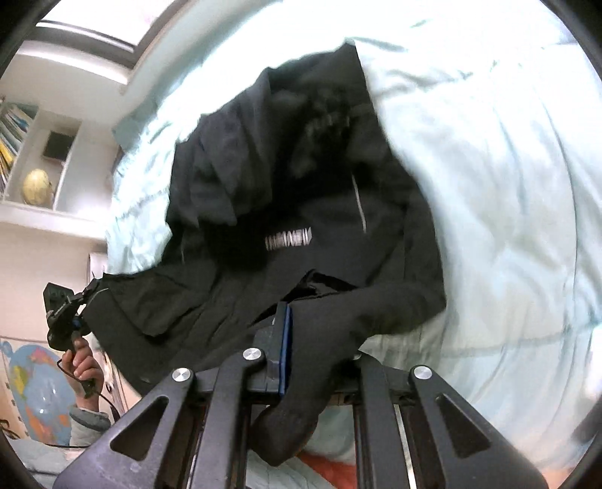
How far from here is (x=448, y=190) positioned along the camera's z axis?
18.0cm

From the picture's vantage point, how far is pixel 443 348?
6.50 inches

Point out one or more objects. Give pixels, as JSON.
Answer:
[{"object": "shelf", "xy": [45, 218]}, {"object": "yellowish globe", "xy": [37, 187]}, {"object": "black jacket", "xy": [301, 211]}, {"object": "pale printed logo", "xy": [289, 241]}, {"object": "blue globe", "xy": [34, 391]}]

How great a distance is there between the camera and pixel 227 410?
5.1 centimetres

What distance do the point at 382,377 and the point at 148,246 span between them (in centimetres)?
66.7

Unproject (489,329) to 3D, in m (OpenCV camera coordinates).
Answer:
(0.165, 0.069, 0.143)

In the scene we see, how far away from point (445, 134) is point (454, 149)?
2.1 cm

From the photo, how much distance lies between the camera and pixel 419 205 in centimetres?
18.3

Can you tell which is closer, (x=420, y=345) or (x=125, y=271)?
(x=420, y=345)

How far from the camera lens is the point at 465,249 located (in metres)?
0.17

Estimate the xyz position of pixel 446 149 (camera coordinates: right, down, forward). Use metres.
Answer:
(0.147, -0.101, 0.183)

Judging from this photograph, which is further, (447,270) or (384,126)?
(384,126)

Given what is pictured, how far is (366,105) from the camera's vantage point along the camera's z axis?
0.745ft

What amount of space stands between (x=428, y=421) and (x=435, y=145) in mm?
238

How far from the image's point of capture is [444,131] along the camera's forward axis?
0.18 meters

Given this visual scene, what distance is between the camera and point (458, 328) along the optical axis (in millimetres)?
161

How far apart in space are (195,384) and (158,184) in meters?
0.67

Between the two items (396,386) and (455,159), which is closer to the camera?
(396,386)
